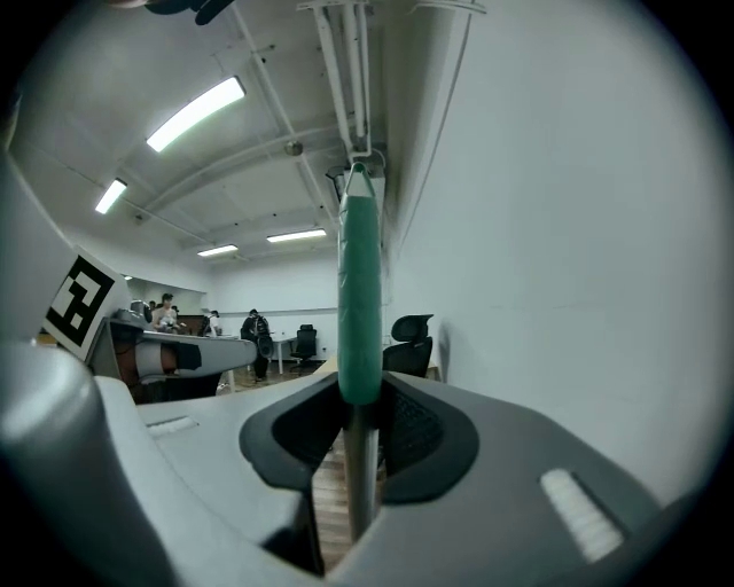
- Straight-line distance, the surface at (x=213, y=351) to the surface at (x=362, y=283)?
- About 0.131 m apart.
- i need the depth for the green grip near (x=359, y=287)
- Looks like 0.089 m.
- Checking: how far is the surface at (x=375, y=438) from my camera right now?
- Around 0.084 m.
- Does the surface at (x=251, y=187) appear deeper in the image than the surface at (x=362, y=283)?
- yes
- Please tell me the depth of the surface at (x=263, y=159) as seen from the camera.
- The surface at (x=263, y=159) sits about 1.957 m away.
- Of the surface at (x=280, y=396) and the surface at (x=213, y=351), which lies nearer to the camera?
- the surface at (x=280, y=396)
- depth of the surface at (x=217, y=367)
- Looks like 0.106 m.
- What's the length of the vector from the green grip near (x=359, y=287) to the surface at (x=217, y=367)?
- Roughly 0.131 m.
